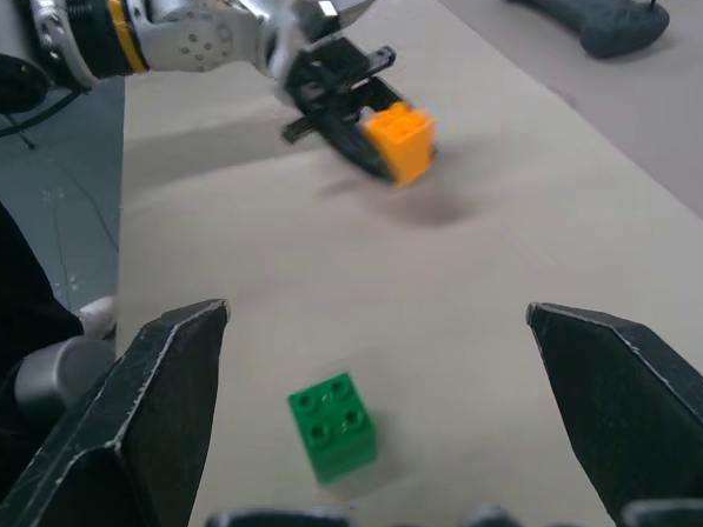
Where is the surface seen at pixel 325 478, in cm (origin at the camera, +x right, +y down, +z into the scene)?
(-1.2, 9.7, 21.0)

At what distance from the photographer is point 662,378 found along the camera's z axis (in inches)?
2.56

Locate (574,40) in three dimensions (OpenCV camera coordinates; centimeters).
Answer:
(23.4, -23.4, 48.9)

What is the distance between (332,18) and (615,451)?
302mm

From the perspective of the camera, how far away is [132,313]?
28.7 centimetres

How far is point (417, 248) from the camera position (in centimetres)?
30.6

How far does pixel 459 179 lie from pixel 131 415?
0.321 meters

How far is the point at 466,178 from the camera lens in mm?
349

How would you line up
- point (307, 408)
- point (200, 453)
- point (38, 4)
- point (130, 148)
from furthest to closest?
point (130, 148) > point (38, 4) > point (307, 408) > point (200, 453)

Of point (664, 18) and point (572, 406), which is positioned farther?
point (664, 18)

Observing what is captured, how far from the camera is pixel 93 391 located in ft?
0.207

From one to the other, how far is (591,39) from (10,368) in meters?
0.627

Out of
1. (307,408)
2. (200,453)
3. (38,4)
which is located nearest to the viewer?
(200,453)

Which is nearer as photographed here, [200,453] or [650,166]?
[200,453]

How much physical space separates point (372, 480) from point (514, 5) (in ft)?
1.857

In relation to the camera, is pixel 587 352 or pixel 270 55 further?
pixel 270 55

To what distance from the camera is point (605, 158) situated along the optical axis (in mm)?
358

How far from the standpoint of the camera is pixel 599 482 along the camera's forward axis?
79 mm

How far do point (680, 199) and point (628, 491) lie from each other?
0.323 m

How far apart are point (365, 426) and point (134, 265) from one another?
0.204m

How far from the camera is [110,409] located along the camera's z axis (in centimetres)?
5.9

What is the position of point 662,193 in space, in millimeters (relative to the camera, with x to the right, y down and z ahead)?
(218, -49, 328)

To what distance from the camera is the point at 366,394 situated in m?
0.238
